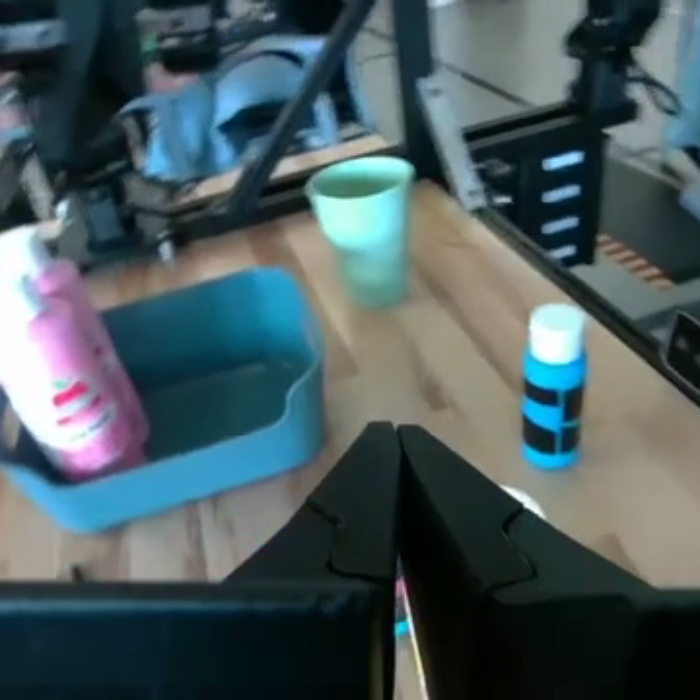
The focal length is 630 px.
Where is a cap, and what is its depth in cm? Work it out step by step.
Position in the image: (559, 319)
Endpoints: (557, 304), (557, 364)
Apparent size = 364 - 304 = 60 px
Real size ≈ 3.2 cm
Depth = focal length · real size / apparent size = 630 · 3.2 / 60 = 33.6 cm
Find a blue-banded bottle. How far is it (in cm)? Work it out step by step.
Position in the image: (555, 358)
Endpoints: (524, 385), (584, 388)
Apparent size = √((584 - 524)² + (388 - 385)²) = 60 px
Real size ≈ 3.1 cm
Depth = focal length · real size / apparent size = 630 · 3.1 / 60 = 32.5 cm
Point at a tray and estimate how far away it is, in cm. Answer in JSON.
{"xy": [226, 358], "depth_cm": 48.5}
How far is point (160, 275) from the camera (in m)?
0.66
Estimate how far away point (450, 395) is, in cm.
44.0
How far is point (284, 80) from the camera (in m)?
2.11
